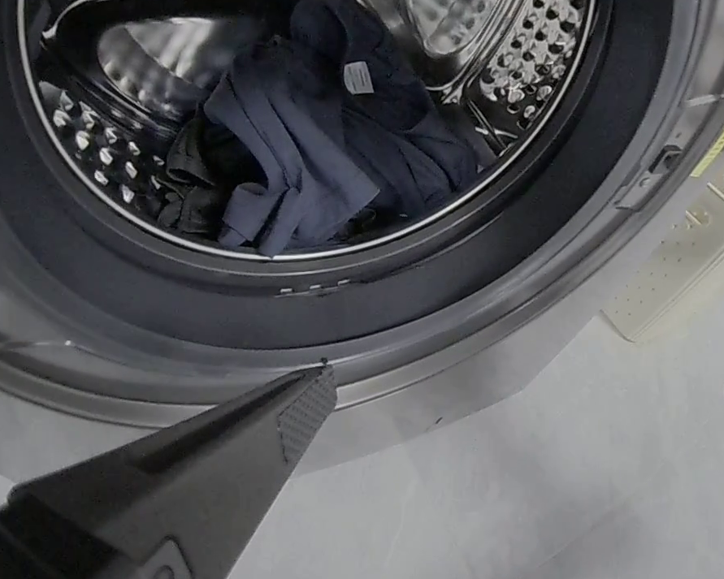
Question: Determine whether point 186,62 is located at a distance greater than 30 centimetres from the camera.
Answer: yes

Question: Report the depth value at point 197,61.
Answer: ~38.4 centimetres

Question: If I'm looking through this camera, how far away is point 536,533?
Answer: ~51.0 centimetres

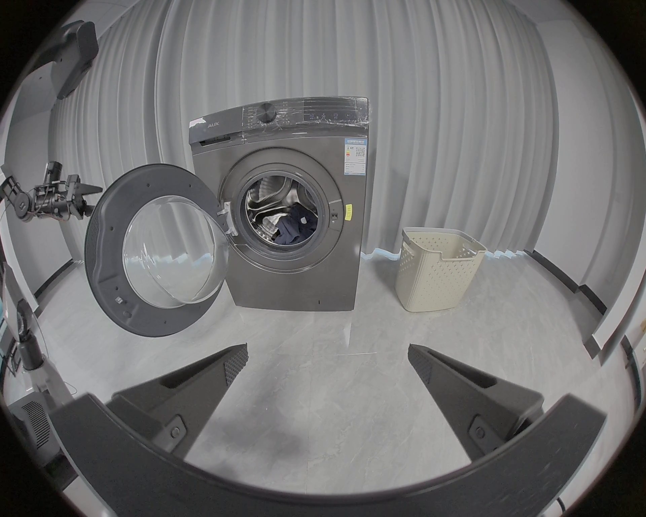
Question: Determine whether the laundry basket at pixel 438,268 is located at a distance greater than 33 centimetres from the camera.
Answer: yes

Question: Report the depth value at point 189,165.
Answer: ~89.7 centimetres

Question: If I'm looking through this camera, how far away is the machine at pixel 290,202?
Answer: ~79.9 centimetres

